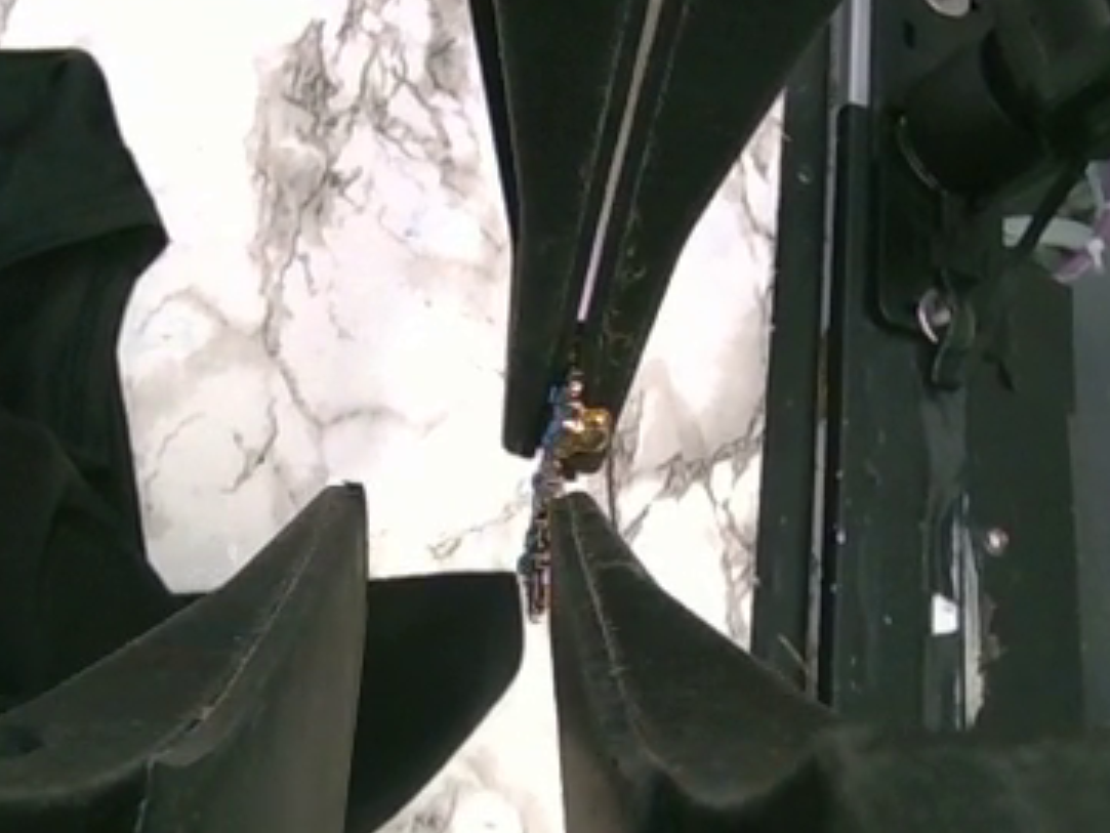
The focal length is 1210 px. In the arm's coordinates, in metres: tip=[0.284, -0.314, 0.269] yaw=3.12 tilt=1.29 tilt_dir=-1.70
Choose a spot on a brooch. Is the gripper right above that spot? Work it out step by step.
Brooch: at (582, 431)
Going straight down, the gripper lands at: (192, 721)
Offset right in the image: about 0.013 m
Offset up in the image: about 0.009 m
Image right, in the arm's axes = (cos(yaw), sin(yaw)) = (cos(3.12), sin(3.12)) = (-1.000, 0.022)
Image up, in the arm's axes = (-sin(yaw), cos(yaw)) = (-0.022, -1.000)
Move = offset right * image right + offset up * image up = 0.013 * (-1.000, 0.022) + 0.009 * (-0.022, -1.000) = (-0.013, -0.009) m
Goal = tip + move = (0.284, -0.314) + (-0.013, -0.009) = (0.271, -0.323) m
Length of the move = sqrt((-0.013)^2 + (-0.009)^2) = 0.016 m
Lined up (within 0.02 m)? 0.016 < 0.02, so yes
